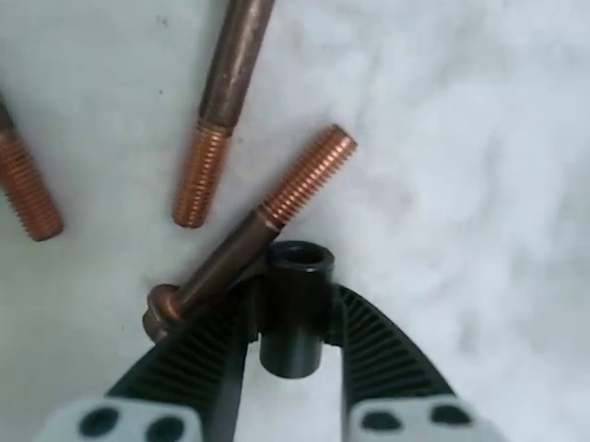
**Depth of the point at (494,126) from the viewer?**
11.4 centimeters.

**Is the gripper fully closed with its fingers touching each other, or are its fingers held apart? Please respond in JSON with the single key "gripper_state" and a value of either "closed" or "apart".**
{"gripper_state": "apart"}

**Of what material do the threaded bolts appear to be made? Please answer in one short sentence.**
The bolts appear to be made of metal with a coppery finish.

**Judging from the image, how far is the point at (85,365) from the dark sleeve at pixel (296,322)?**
8.5 centimeters.

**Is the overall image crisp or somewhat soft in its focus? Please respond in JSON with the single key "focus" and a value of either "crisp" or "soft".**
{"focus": "soft"}

